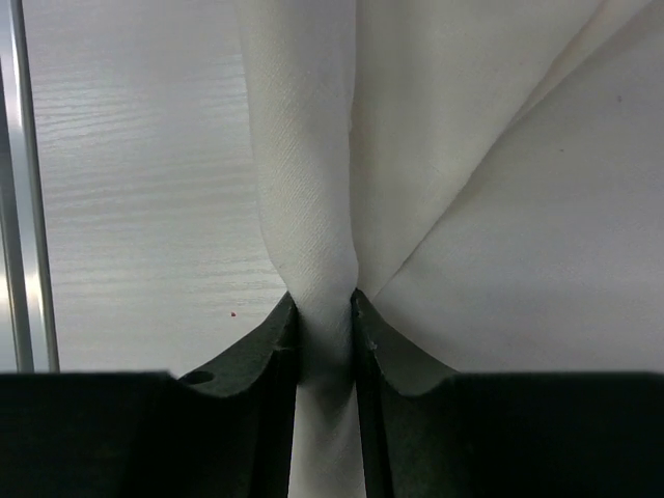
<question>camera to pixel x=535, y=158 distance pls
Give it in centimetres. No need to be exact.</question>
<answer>About 14 cm</answer>
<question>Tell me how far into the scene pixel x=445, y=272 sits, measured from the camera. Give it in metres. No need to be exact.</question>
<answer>About 0.15 m</answer>
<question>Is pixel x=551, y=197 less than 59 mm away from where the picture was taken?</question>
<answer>No</answer>
